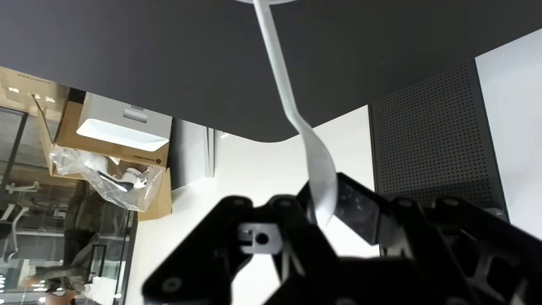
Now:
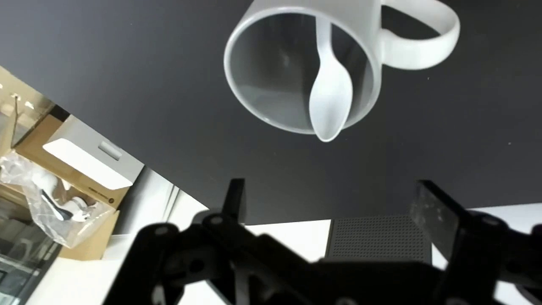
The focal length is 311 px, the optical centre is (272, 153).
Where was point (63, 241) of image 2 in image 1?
[135, 207]
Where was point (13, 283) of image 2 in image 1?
[117, 252]
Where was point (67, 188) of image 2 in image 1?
[117, 162]
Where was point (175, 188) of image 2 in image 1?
[208, 130]
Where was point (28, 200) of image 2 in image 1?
[91, 183]
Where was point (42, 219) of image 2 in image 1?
[110, 195]
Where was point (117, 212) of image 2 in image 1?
[167, 169]
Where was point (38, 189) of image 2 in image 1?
[95, 171]
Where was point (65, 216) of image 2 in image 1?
[128, 187]
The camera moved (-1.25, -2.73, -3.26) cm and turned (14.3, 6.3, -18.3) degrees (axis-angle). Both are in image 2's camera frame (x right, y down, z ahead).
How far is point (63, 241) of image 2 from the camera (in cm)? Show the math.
In image 1: (135, 207)
Lens distortion: small
With the camera's turn undone = (135, 207) rotated by (-14.3, -6.3, 18.3) degrees = (57, 238)
Disparity in x = 57 - 63 = -6 px, too small to triangulate
Estimated depth: about 213.0 cm
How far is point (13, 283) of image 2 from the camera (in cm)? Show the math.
In image 1: (117, 252)
Lens distortion: small
With the camera's turn undone = (117, 252) rotated by (-14.3, -6.3, 18.3) degrees = (11, 284)
Disparity in x = 11 - 13 = -2 px, too small to triangulate
Estimated depth: about 281.2 cm
